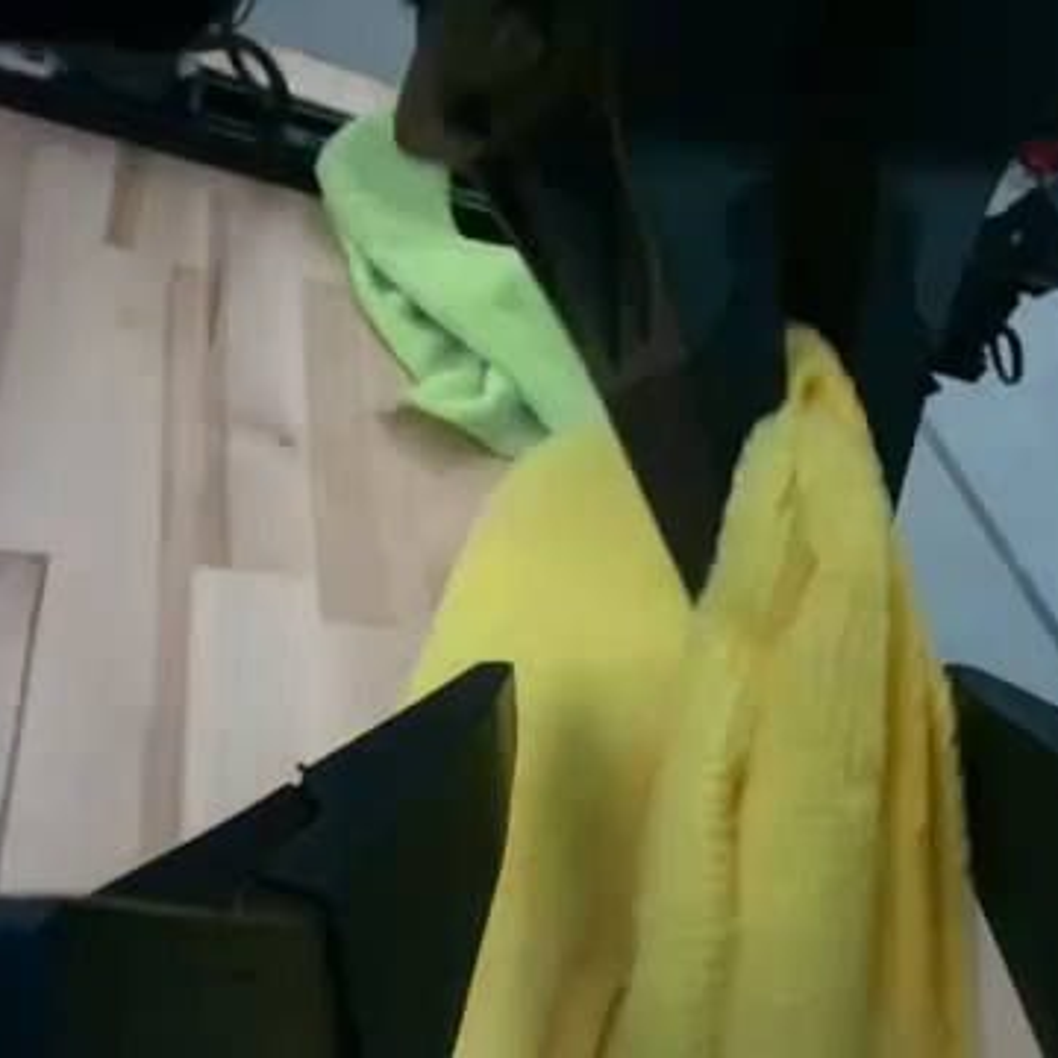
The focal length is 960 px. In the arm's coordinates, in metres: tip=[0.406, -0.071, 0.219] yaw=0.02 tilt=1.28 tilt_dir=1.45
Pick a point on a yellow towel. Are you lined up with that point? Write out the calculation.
Yellow towel: pixel (733, 912)
Spot straight below the gripper: (728, 704)
Offset right in the image ≈ -0.005 m
Offset up in the image ≈ -0.029 m
Image right, in the arm's axes = (cos(yaw), sin(yaw)) = (cos(0.02), sin(0.02)) = (1.000, 0.020)
Image up, in the arm's axes = (-sin(yaw), cos(yaw)) = (-0.020, 1.000)
Move = offset right × image right + offset up × image up = -0.005 × (1.000, 0.020) + (-0.029) × (-0.020, 1.000) = (-0.004, -0.029) m
Goal = tip + move = (0.406, -0.071) + (-0.004, -0.029) = (0.402, -0.100) m
Distance to move = √((-0.004)² + (-0.029)²) = 0.029 m
Lined up (within 0.02 m)? 0.029 ≥ 0.02, so no
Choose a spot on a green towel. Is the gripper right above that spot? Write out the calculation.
Green towel: pixel (459, 310)
Spot straight below the gripper: (728, 704)
Offset right in the image ≈ -0.042 m
Offset up in the image ≈ 0.373 m
Image right, in the arm's axes = (cos(yaw), sin(yaw)) = (cos(0.02), sin(0.02)) = (1.000, 0.020)
Image up, in the arm's axes = (-sin(yaw), cos(yaw)) = (-0.020, 1.000)
Move = offset right × image right + offset up × image up = -0.042 × (1.000, 0.020) + 0.373 × (-0.020, 1.000) = (-0.049, 0.372) m
Goal = tip + move = (0.406, -0.071) + (-0.049, 0.372) = (0.357, 0.301) m
Distance to move = √((-0.049)² + 0.372²) = 0.375 m
Lined up (within 0.02 m)? 0.375 ≥ 0.02, so no
